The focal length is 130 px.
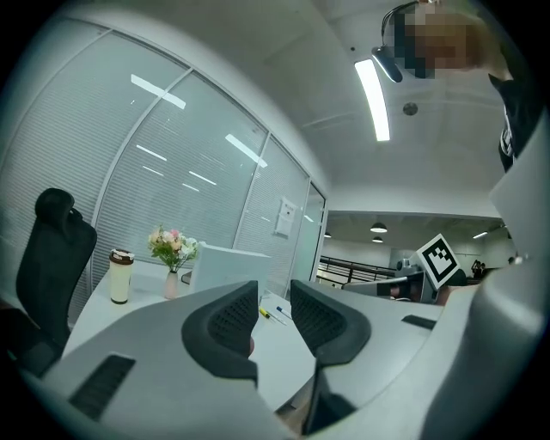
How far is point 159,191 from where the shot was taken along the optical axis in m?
0.749

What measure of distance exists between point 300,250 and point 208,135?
208.6cm

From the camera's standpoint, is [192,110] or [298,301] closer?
[298,301]

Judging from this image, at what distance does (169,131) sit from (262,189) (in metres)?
1.056

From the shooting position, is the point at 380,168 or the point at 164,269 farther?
the point at 380,168

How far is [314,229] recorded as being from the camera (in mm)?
2640

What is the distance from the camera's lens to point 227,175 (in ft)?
3.769

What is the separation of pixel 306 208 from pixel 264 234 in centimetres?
112.6

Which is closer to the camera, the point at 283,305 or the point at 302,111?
the point at 283,305

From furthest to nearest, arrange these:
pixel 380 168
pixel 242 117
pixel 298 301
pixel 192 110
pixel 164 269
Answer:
1. pixel 380 168
2. pixel 242 117
3. pixel 192 110
4. pixel 164 269
5. pixel 298 301

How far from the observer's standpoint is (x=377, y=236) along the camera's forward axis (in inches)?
182.39

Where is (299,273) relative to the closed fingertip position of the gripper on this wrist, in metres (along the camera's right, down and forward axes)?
(0.472, 0.984, 2.168)

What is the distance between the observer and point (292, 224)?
1.960 metres

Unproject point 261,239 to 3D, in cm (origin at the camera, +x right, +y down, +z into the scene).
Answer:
(-13.9, 25.3, 150.6)

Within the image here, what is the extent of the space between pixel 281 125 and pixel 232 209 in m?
1.464

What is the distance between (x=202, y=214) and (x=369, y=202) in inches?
123.26

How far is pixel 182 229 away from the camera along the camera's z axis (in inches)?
35.07

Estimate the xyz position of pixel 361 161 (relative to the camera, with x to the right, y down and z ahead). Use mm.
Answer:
(2134, -1380, 2676)

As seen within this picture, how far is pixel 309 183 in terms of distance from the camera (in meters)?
2.292

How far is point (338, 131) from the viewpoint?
2.208 m

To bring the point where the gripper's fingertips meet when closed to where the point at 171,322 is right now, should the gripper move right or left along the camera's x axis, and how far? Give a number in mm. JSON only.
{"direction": "left", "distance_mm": 57}

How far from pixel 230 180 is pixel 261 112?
41.29 inches

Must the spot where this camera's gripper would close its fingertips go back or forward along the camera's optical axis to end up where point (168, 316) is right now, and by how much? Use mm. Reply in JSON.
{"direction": "back", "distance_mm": 64}

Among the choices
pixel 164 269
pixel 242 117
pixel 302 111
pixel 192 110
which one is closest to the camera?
pixel 164 269

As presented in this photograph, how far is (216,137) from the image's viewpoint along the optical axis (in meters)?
1.036

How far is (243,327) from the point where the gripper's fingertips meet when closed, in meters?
0.054

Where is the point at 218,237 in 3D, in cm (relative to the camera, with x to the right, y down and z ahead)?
(-49.5, 18.0, 112.0)
